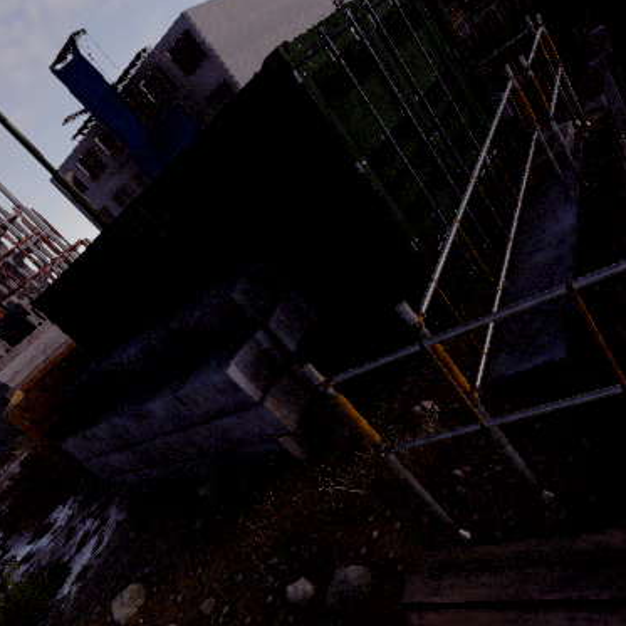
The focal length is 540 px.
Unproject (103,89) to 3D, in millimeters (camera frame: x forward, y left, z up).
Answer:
(47712, 15978, 16723)

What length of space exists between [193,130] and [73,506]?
41856mm

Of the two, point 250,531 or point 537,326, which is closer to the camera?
point 537,326

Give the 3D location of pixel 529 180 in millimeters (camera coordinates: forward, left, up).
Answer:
(6403, -2582, 1497)

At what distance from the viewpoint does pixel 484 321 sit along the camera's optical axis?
1989 millimetres

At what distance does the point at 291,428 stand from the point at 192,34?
4572 cm

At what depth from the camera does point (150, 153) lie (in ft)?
164

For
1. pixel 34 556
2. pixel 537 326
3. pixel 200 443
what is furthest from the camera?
pixel 34 556

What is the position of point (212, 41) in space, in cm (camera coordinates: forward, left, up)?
(4479, 701, 1945)

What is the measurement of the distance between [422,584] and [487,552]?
409 millimetres

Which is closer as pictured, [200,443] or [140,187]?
[200,443]

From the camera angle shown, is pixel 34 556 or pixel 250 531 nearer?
pixel 250 531

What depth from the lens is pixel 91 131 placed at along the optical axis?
53.3m

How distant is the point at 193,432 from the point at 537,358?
332 centimetres

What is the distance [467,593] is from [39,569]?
6.84 metres

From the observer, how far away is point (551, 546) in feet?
7.95

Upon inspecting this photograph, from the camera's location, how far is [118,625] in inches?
181

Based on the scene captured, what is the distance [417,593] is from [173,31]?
1910 inches

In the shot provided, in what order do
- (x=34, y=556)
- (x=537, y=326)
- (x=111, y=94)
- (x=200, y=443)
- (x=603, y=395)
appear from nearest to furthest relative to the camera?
(x=603, y=395) < (x=537, y=326) < (x=200, y=443) < (x=34, y=556) < (x=111, y=94)

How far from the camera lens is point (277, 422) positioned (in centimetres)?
453

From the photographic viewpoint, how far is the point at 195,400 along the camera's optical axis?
4987 millimetres

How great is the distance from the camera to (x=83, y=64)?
155ft

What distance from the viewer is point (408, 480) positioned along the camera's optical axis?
2716mm
